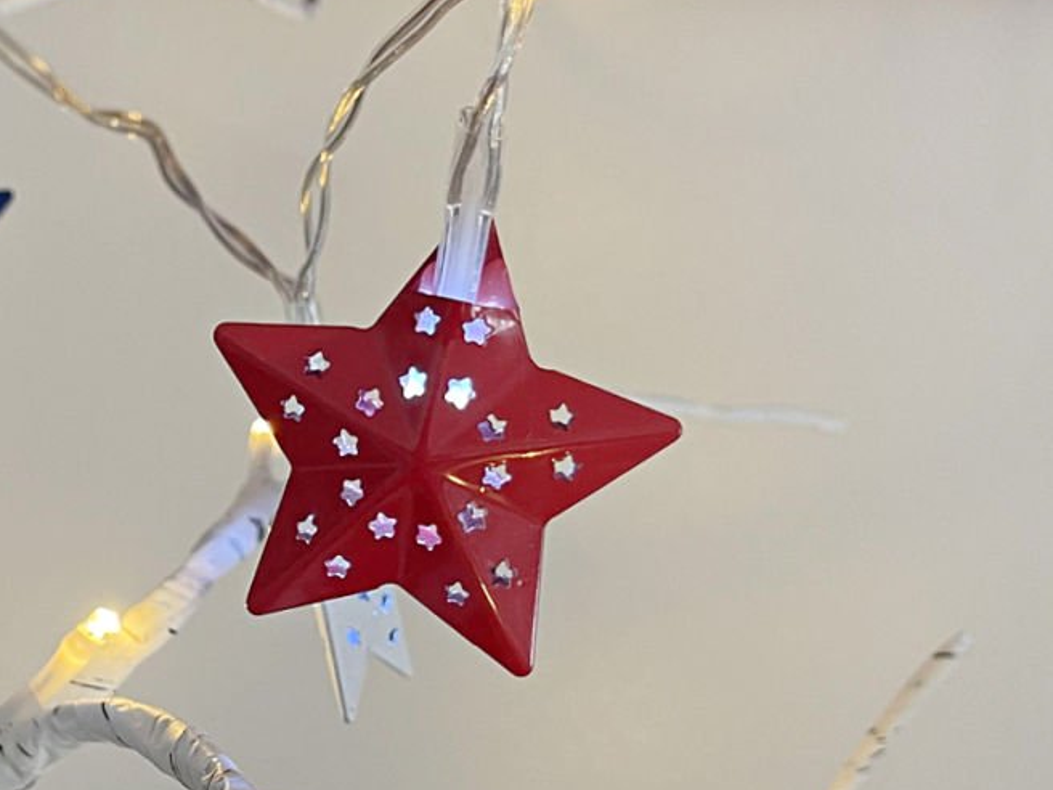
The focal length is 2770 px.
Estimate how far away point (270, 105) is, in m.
0.623
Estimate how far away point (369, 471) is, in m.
0.378
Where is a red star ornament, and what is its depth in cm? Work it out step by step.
Location: (430, 456)
Opposite edges: (265, 421), (666, 447)
Span in the image = √((666 − 265)² + (447 − 421)²) = 402 px
True span ≈ 5.5 cm
Distance = focal length × true span ÷ span in the image = 2770 × 5.5 ÷ 402 = 37.9 cm
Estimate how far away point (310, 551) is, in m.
0.382
